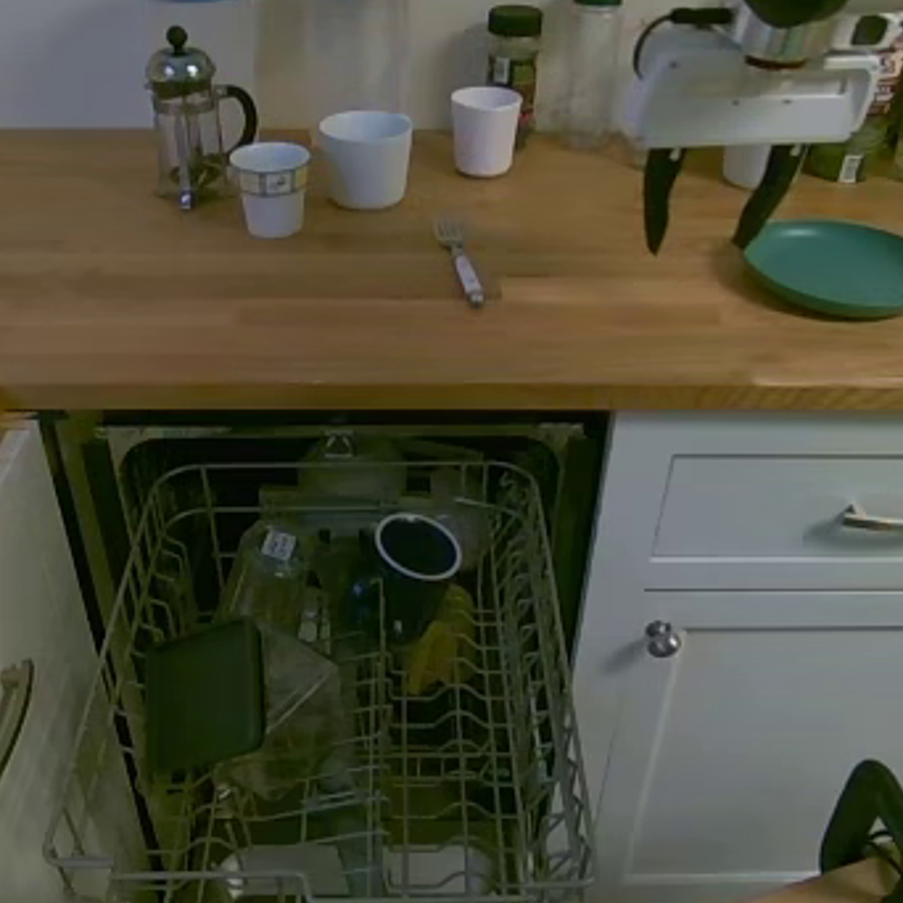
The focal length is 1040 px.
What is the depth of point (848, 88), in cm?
78.8
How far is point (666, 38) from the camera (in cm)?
73.7
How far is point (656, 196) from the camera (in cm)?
82.3
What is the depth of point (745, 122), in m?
0.786
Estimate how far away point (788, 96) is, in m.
0.779
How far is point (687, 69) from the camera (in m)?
0.743
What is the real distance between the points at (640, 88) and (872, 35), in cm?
16.9
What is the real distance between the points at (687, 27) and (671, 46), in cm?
2.2
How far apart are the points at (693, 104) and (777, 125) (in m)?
0.080
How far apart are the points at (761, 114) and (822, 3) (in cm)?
20.1
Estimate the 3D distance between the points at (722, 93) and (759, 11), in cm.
15.1
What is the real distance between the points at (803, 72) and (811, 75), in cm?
0.8
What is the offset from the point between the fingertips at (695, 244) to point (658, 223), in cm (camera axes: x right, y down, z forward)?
-4.1, -0.8, -3.9
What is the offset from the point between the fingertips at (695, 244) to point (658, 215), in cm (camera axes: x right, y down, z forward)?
-4.3, -1.3, -4.4
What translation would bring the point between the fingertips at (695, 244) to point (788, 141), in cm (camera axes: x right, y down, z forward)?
5.3, -6.6, -6.3
